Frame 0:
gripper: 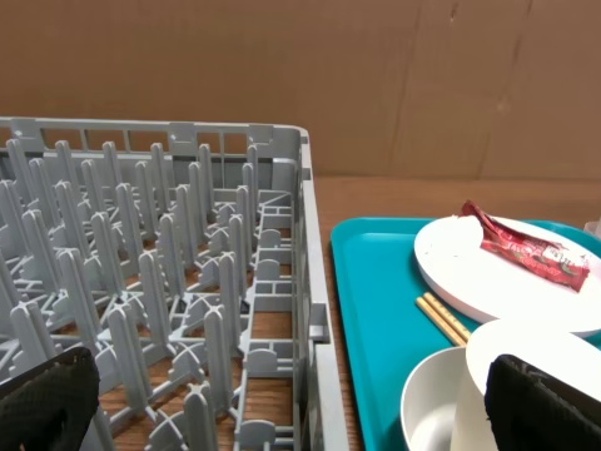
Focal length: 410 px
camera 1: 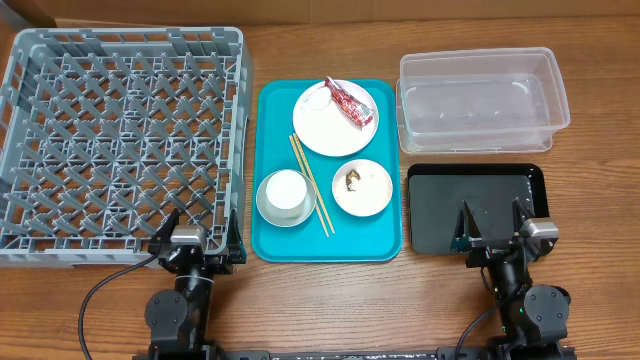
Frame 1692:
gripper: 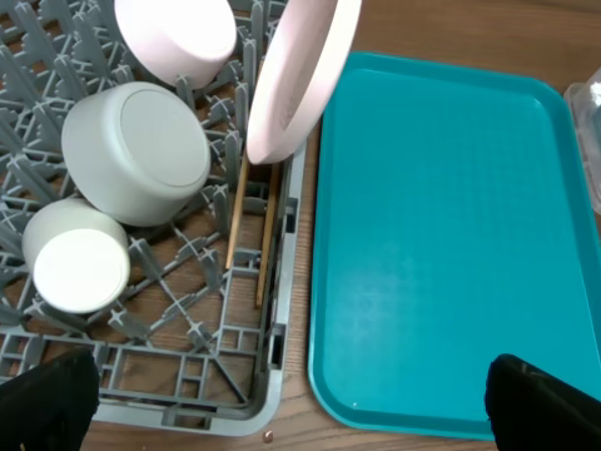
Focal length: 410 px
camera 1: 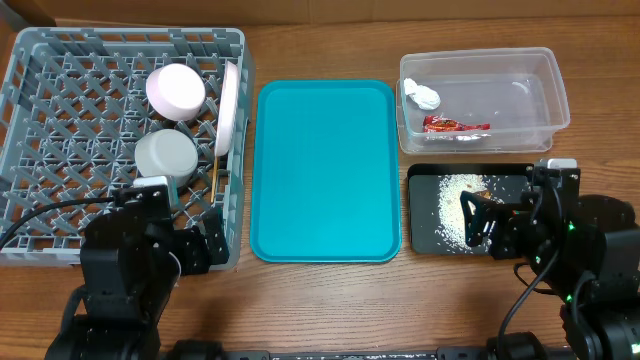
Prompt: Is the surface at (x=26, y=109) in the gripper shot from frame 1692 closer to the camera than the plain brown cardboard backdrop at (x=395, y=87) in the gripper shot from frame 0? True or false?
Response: true

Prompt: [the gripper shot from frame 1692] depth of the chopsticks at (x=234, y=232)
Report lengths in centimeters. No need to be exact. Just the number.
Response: 38

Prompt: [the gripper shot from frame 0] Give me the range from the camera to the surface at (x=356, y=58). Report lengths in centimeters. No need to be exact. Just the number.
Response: 53

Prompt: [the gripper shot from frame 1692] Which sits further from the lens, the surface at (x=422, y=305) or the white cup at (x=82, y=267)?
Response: surface at (x=422, y=305)

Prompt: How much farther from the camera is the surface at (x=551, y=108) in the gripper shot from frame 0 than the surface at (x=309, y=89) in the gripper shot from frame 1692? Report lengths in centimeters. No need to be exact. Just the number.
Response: 32

